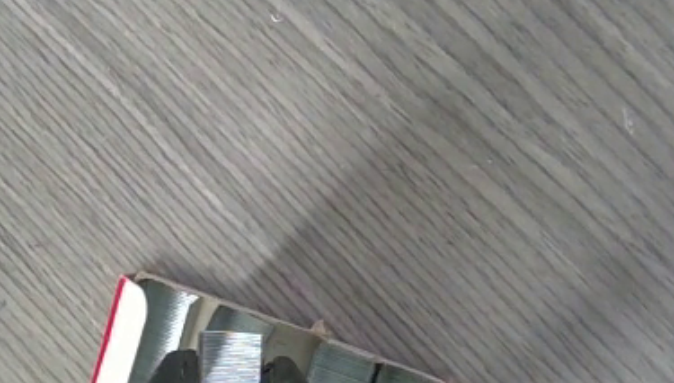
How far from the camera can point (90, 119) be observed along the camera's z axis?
0.16 metres

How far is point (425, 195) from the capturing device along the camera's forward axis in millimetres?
156

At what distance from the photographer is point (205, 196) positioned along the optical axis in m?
0.16

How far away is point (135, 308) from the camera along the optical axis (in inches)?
6.13

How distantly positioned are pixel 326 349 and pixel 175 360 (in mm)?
32

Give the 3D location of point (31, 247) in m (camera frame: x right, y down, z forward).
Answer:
(-0.069, 0.012, 0.168)

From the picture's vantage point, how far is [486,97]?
154mm

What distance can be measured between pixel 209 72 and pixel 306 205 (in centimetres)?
3.4

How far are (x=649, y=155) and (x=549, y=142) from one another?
18mm

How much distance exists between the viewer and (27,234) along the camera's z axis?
0.17 meters

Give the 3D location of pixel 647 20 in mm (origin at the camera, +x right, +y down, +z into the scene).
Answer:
(55, -30, 150)

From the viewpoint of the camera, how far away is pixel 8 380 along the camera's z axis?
170 mm

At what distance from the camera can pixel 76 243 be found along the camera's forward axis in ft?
0.55

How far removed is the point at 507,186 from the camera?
0.15 m

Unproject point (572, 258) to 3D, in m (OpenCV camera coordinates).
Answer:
(0.044, 0.013, 0.153)

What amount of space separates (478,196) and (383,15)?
1.55 inches

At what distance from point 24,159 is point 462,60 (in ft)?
0.31
